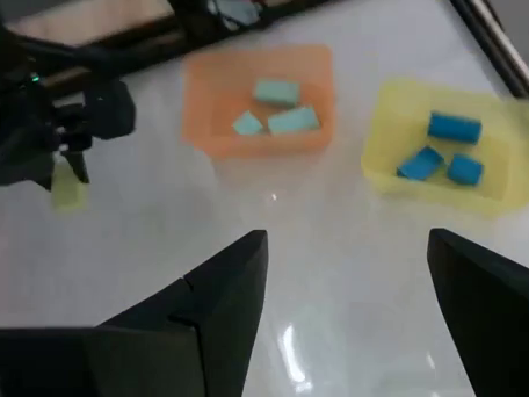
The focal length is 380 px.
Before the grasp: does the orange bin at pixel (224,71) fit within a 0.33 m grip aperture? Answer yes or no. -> yes
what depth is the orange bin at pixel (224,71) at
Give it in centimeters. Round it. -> 51 cm
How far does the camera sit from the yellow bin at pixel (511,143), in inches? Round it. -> 19 in
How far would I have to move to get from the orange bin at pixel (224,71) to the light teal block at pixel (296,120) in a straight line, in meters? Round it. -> 0.13 m
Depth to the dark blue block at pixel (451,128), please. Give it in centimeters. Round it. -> 46 cm
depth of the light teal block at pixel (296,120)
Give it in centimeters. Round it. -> 48 cm
